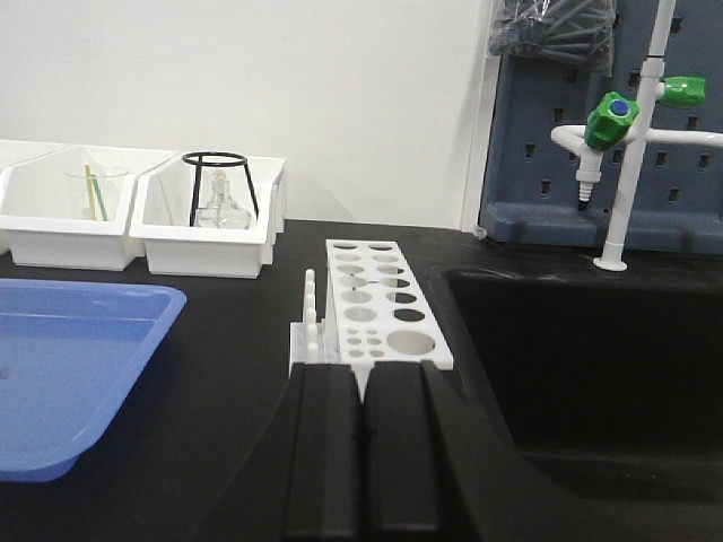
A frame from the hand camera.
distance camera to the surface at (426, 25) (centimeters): 83.7
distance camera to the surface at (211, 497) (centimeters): 35.0
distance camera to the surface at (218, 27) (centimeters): 83.4
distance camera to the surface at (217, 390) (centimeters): 45.6
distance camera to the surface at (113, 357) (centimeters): 48.7
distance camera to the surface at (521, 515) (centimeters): 6.9
